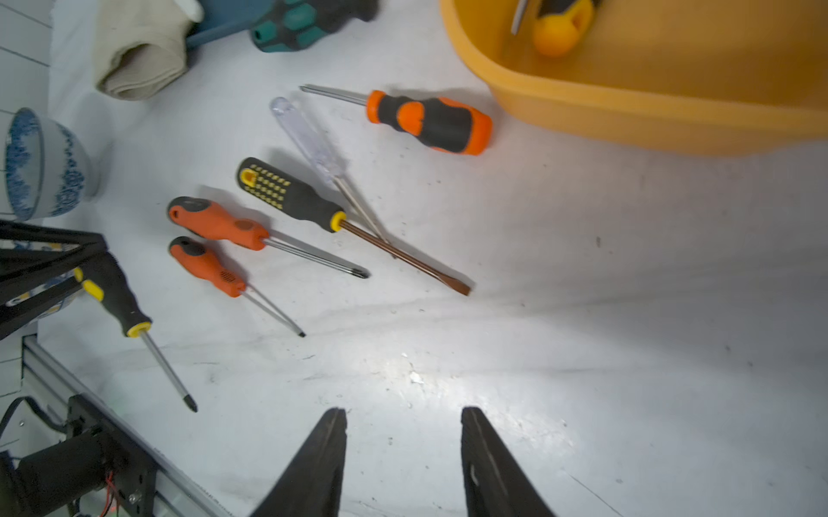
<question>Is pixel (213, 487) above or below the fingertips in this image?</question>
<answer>below</answer>
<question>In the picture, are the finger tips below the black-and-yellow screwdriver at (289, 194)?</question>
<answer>yes</answer>
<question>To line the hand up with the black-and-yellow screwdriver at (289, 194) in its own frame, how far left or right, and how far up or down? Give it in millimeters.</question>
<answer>80 millimeters to the left and 35 millimeters up</answer>
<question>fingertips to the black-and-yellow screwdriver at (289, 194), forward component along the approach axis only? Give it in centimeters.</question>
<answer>13.5 centimeters</answer>
